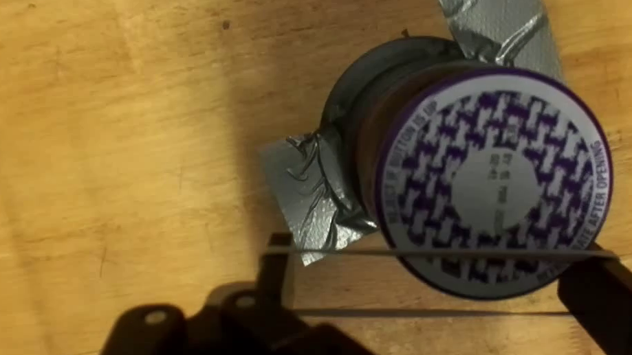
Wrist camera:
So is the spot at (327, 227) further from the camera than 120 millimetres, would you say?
Yes.
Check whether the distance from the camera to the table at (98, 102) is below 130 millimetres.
No.
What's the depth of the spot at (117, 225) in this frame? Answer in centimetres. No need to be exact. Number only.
28
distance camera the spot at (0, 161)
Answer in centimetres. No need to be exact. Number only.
28
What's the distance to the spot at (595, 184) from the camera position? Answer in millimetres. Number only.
136
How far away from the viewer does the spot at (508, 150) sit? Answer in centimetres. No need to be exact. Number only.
14
